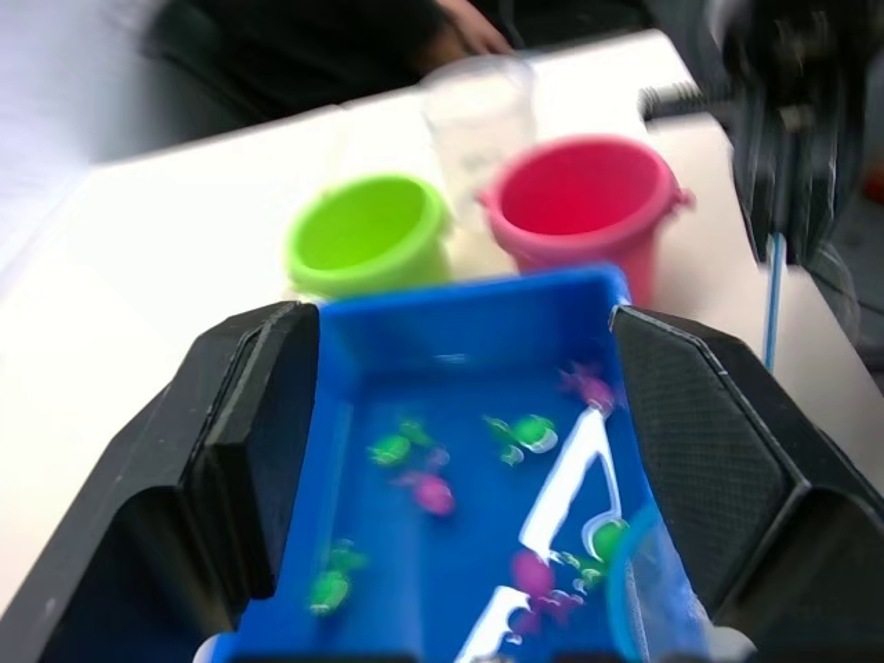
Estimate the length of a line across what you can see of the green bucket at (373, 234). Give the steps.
Actual size ~ 9.7 cm
Edges: (287, 246), (447, 224)
Size in the image = sqrt((447 - 287)**2 + (246 - 224)**2) = 162 px
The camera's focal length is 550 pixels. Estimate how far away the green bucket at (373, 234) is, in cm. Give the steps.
Depth = focal length * actual size / size in the image = 550 * 9.7 / 162 = 32.9 cm
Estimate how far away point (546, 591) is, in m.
0.227
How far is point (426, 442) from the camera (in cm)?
28.6
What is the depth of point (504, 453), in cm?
27.3
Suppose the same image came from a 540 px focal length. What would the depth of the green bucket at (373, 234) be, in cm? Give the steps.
Depth = focal length * actual size / size in the image = 540 * 9.7 / 162 = 32.3 cm
